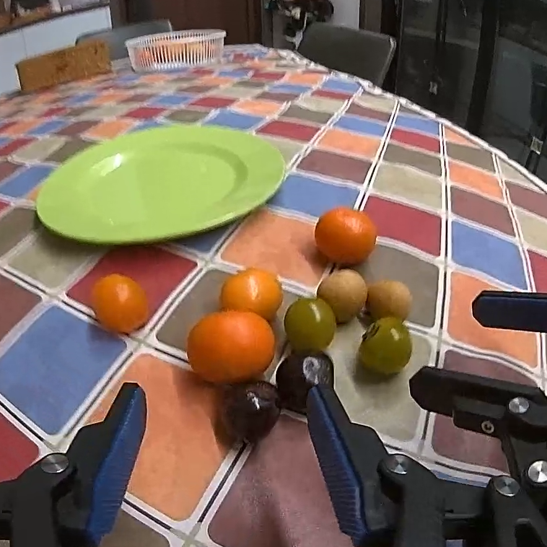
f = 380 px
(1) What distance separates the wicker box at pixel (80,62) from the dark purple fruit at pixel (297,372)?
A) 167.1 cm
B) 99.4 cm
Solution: B
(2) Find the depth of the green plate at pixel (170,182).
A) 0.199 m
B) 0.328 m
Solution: B
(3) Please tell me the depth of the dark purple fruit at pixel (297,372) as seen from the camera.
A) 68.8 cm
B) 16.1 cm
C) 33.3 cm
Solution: B
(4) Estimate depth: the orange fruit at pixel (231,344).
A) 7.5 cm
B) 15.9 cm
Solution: B
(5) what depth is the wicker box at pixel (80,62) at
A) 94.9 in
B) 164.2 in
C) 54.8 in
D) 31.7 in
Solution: D
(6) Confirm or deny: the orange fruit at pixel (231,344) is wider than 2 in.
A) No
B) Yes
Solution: A
